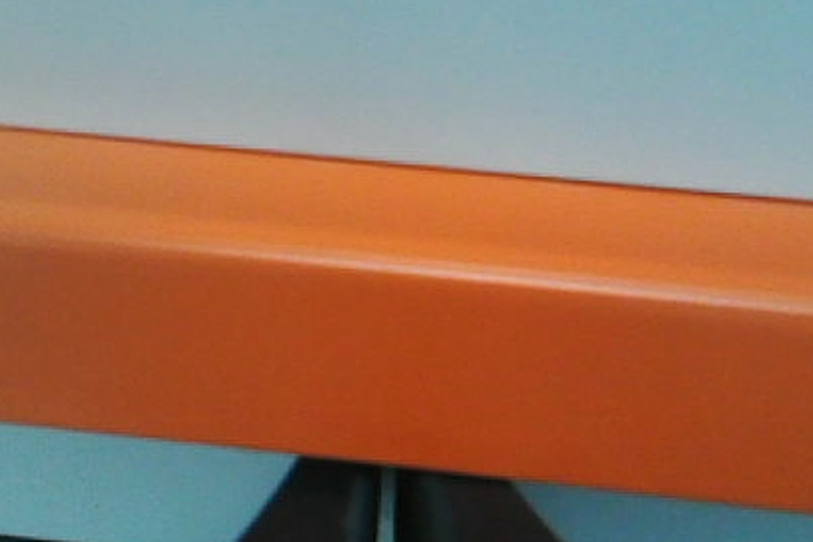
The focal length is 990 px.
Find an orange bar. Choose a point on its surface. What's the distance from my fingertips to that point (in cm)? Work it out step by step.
Where the fingertips would meet: at (388, 462), depth ~ 12.0 cm
Orange bar: at (675, 344), depth ~ 8.7 cm
Ahead = object depth - fingertip depth = 8.7 - 12.0 = -3.3 cm
Right of the fingertips ~ 2.5 cm
Down from the fingertips ~ -1.9 cm
Straight-line distance = sqrt(ahead**2 + right**2 + down**2) = sqrt((-3.3)**2 + 2.5**2 + (-1.9)**2) = 4.6 cm
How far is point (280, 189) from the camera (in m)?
0.10
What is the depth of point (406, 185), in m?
0.10
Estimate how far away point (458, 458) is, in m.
0.09
